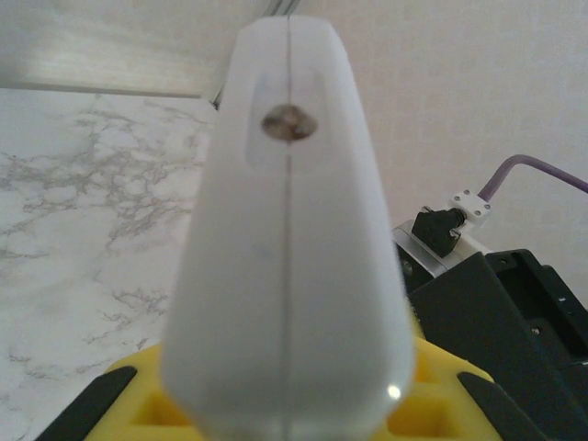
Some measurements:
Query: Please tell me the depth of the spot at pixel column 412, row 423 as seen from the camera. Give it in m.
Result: Looks like 0.05m.
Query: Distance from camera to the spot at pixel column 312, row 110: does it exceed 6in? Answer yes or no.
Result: no
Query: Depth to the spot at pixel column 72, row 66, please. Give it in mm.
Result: The depth is 534mm.
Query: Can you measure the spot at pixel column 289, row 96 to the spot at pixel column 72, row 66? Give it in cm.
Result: It's about 60cm.
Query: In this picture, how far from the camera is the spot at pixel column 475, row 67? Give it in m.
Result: Somewhere near 0.57m.
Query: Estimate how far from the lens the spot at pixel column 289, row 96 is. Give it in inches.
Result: Roughly 3in.
